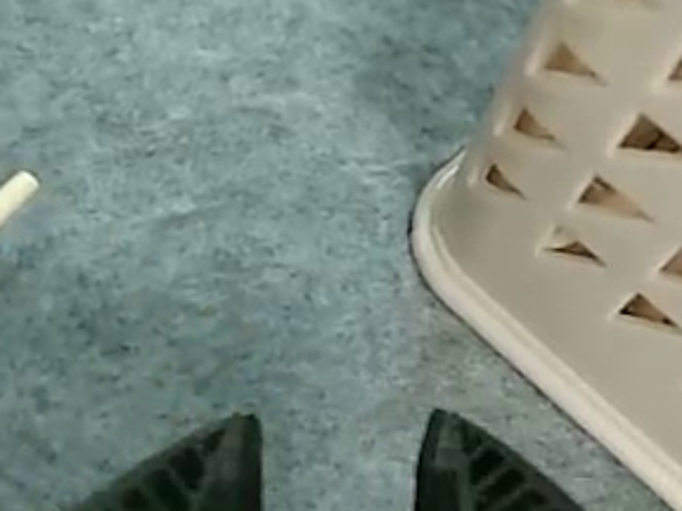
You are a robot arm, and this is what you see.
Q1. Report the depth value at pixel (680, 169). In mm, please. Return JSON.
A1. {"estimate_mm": 139}

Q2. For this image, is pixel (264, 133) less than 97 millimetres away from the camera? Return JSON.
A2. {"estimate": false}

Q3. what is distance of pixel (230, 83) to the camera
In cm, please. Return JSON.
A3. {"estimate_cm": 21.0}

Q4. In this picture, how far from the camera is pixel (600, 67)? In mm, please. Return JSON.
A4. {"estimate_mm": 138}

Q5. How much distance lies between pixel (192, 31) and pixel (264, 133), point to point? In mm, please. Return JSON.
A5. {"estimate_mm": 27}

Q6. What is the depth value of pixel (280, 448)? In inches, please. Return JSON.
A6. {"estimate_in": 7.0}

